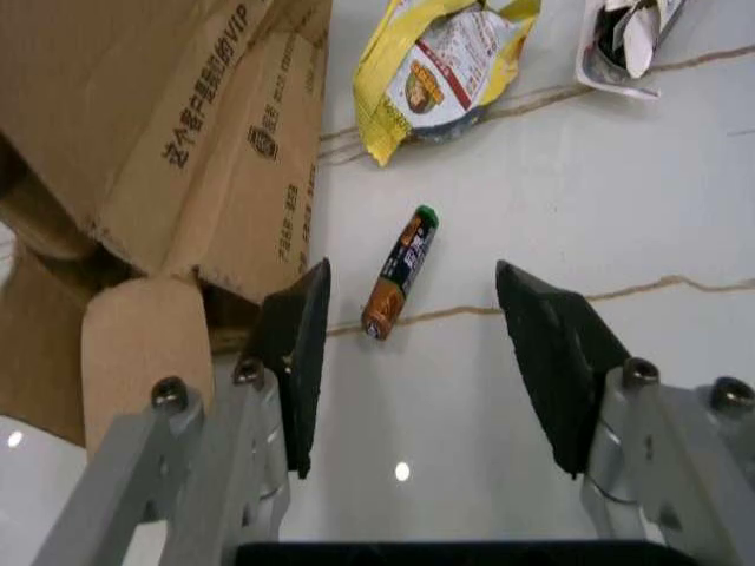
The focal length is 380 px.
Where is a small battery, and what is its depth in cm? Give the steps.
Pixel: (399, 274)
Edge pixels: (384, 264), (414, 278)
Size in the image = √((414 − 384)² + (278 − 264)²) = 33 px
True size ≈ 1.1 cm
Depth = focal length × true size ÷ size in the image = 380 × 1.1 ÷ 33 = 12.7 cm
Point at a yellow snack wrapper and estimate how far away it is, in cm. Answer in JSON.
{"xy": [454, 59], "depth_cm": 16.6}
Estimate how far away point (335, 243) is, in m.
0.153
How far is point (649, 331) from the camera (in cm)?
11.5
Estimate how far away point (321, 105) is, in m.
0.189
